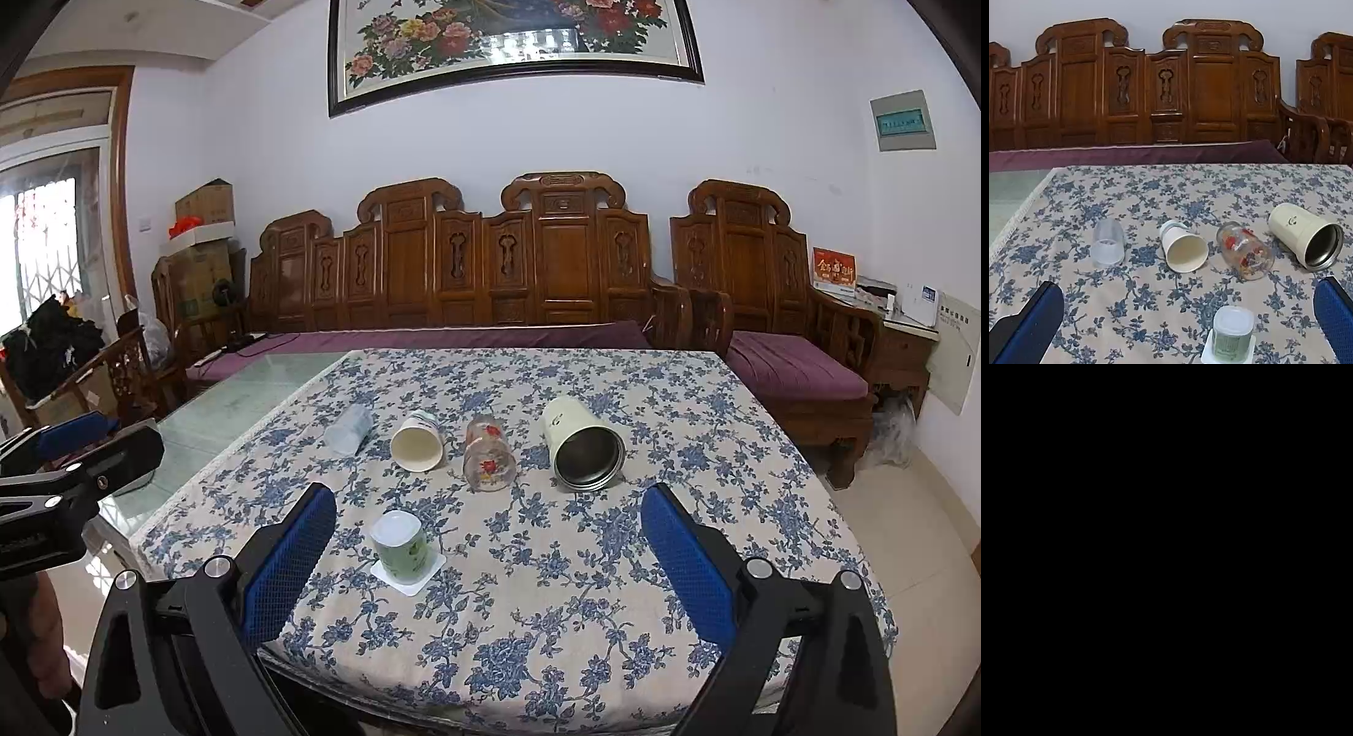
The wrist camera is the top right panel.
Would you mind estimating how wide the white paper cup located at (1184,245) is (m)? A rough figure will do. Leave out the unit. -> 0.07
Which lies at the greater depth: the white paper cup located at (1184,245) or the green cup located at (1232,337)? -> white paper cup
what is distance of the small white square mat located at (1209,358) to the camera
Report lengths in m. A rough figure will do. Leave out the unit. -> 0.35
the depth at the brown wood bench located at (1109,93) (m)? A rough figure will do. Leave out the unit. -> 1.52
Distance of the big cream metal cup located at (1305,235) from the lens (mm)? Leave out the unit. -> 480
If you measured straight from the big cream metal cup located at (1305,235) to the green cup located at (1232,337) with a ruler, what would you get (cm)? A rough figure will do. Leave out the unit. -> 23
